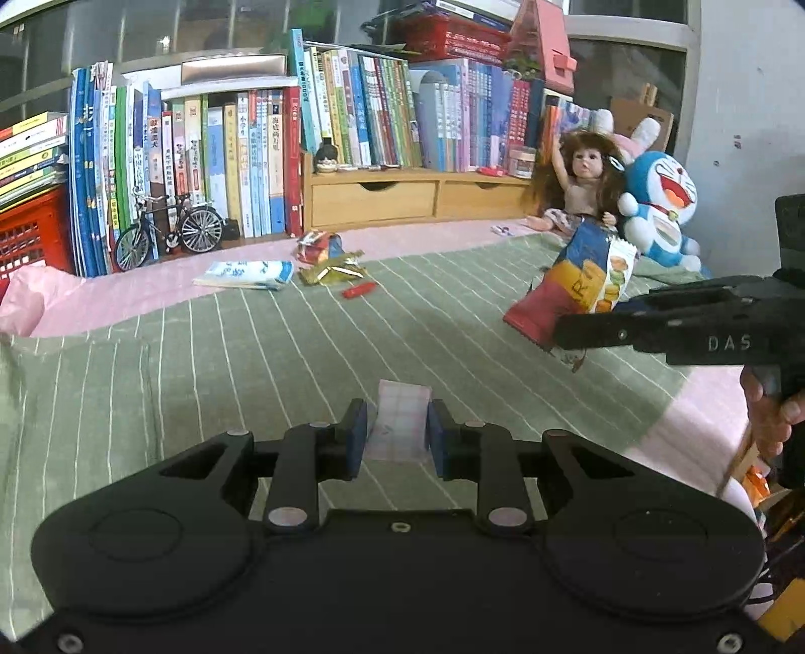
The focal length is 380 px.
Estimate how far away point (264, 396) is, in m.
0.26
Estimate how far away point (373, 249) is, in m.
0.52
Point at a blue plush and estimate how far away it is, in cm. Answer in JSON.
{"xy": [660, 198], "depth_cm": 54.7}
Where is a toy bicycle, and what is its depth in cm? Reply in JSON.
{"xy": [199, 226], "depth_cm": 47.7}
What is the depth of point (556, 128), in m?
0.68
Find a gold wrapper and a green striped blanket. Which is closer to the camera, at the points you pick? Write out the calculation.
Gold wrapper: at (342, 268), depth ≈ 41.9 cm
Green striped blanket: at (93, 407), depth ≈ 21.1 cm
Comparison: 21.1 < 41.9
Answer: green striped blanket
